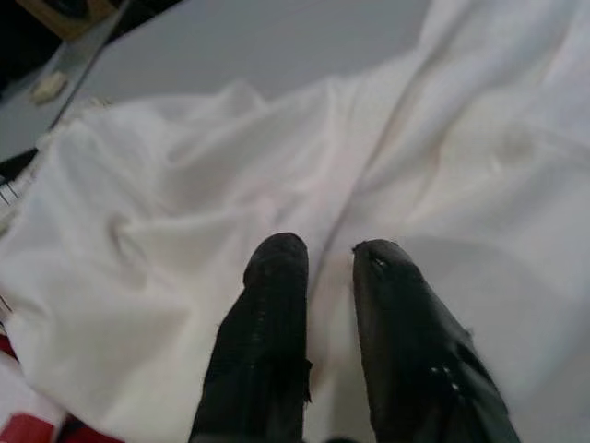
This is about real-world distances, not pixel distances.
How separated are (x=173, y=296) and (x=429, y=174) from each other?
104 millimetres

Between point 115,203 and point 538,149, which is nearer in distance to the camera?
point 538,149

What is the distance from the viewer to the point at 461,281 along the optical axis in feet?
0.336

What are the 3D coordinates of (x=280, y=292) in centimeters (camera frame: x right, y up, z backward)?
(-0.3, -1.3, -7.2)

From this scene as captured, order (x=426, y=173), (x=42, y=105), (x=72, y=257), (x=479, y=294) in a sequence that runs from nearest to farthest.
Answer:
(x=479, y=294), (x=426, y=173), (x=72, y=257), (x=42, y=105)

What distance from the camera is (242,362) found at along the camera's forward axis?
0.060 m

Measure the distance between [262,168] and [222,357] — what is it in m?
0.097

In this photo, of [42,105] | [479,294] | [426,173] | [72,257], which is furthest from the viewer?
[42,105]

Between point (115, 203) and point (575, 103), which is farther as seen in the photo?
point (115, 203)

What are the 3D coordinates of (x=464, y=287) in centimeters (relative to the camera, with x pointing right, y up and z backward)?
(4.6, -1.7, -10.1)

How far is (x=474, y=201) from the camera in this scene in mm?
109

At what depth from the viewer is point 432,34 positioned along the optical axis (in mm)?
141

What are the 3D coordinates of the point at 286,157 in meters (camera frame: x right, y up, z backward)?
(-0.004, 0.027, -0.146)

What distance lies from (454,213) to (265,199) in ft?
0.217

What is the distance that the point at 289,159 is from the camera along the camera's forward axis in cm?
14.5

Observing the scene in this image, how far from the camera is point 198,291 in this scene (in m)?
0.141

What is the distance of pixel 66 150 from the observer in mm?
188

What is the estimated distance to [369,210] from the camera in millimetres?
122

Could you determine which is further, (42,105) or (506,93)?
(42,105)

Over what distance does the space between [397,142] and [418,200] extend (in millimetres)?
22

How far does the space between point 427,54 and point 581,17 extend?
54 mm

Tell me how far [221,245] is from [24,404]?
0.354ft

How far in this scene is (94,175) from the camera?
0.602ft
